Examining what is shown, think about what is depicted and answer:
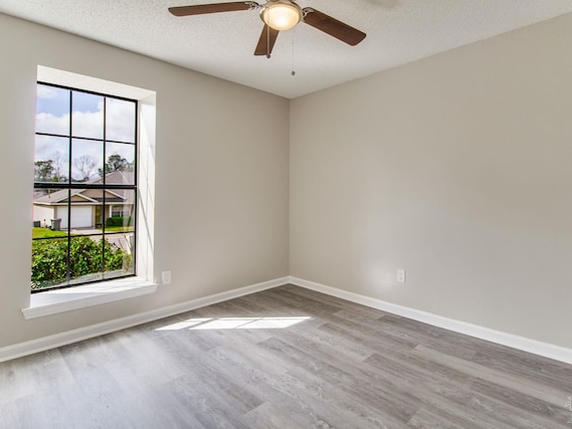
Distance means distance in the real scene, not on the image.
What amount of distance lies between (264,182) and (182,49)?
1724 mm

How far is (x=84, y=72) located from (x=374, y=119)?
2.67m

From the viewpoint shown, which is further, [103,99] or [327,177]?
[327,177]

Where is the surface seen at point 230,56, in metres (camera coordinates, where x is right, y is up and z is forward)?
(-0.50, 1.45, 2.99)

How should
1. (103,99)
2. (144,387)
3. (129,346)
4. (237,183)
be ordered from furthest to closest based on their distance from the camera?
(237,183), (103,99), (129,346), (144,387)

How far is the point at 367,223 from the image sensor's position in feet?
11.4

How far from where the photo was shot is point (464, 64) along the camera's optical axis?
8.83ft

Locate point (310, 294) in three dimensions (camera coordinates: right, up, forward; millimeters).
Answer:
(295, -964, 3846)

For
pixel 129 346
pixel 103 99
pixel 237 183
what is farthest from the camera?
pixel 237 183

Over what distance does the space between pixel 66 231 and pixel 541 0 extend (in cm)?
402

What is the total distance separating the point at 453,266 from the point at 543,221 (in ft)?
2.51

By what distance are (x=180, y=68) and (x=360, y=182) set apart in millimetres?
2193

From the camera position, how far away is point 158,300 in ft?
10.4

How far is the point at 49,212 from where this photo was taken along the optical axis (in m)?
2.84

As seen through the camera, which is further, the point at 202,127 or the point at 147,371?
the point at 202,127

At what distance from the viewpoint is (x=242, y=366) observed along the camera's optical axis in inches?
89.7

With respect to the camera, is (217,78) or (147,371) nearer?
(147,371)

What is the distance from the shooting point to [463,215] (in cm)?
273

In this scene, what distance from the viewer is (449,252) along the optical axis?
283 centimetres

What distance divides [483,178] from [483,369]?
1470 mm

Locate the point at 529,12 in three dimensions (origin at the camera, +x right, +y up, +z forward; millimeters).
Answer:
(1707, 1416, 2184)

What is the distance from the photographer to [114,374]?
2.19 m

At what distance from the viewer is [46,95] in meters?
2.82
